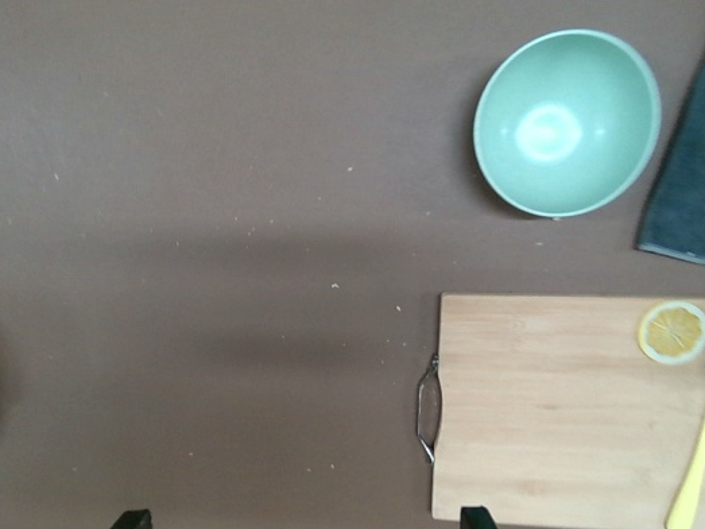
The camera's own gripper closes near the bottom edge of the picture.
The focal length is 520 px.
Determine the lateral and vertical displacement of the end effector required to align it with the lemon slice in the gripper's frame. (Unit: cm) Right: 30.9 cm, then up: 1.8 cm
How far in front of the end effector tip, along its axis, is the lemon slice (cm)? About 29.9 cm
